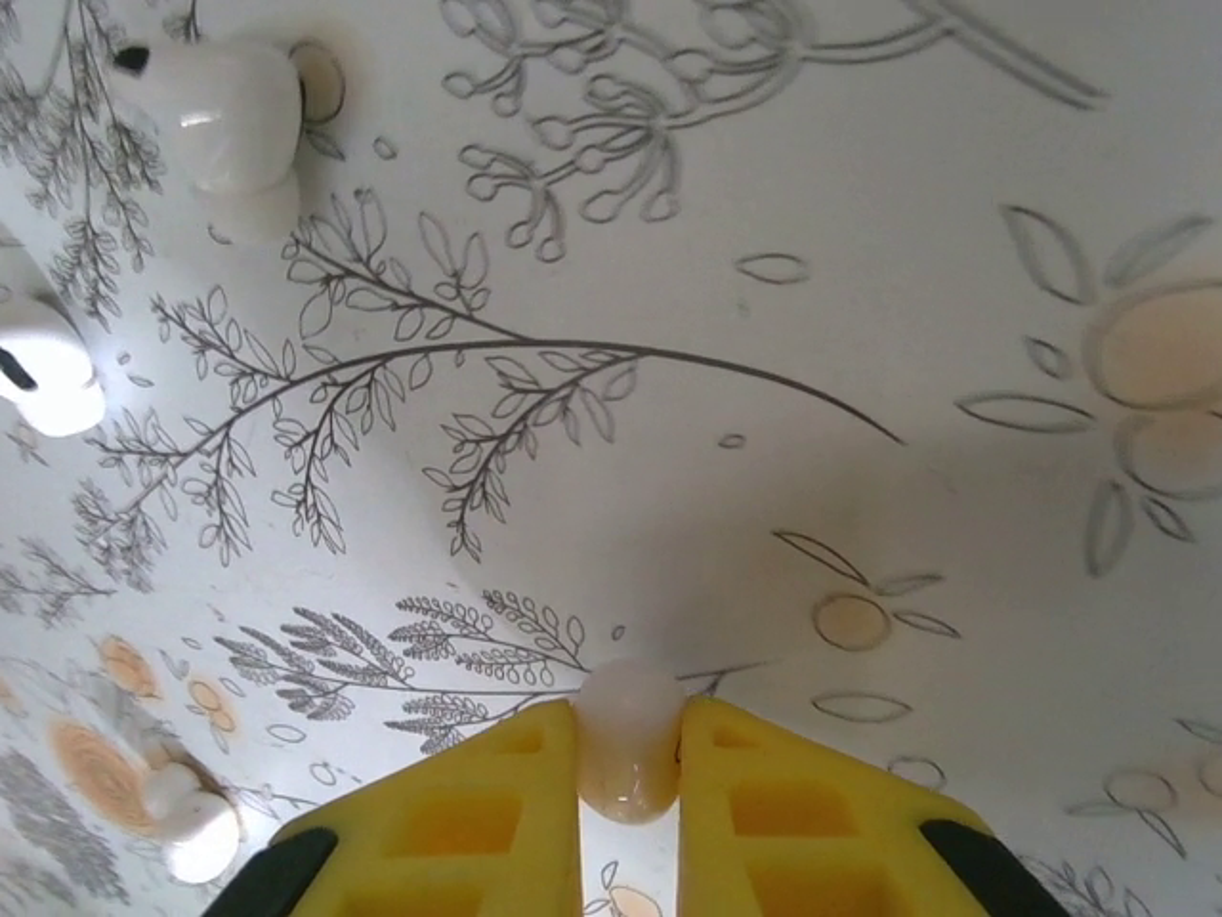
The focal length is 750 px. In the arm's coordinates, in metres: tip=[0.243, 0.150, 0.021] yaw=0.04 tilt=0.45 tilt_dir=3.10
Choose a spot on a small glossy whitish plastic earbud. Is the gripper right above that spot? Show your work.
Small glossy whitish plastic earbud: pixel (222, 100)
Going straight down, the gripper lands at: (626, 742)
Error right in the image ~ -0.046 m
Error up in the image ~ 0.075 m
Image right, in the arm's axes = (cos(yaw), sin(yaw)) = (cos(0.04), sin(0.04)) = (0.999, 0.040)
Image up, in the arm's axes = (-sin(yaw), cos(yaw)) = (-0.040, 0.999)
Move = error right * image right + error up * image up = -0.046 * (0.999, 0.040) + 0.075 * (-0.040, 0.999) = (-0.049, 0.073) m
New position = tip + move = (0.243, 0.150) + (-0.049, 0.073) = (0.194, 0.223) m
Distance to move = sqrt((-0.049)**2 + 0.073**2) = 0.088 m
Lined up (within 0.02 m)? 0.088 >= 0.02, so no
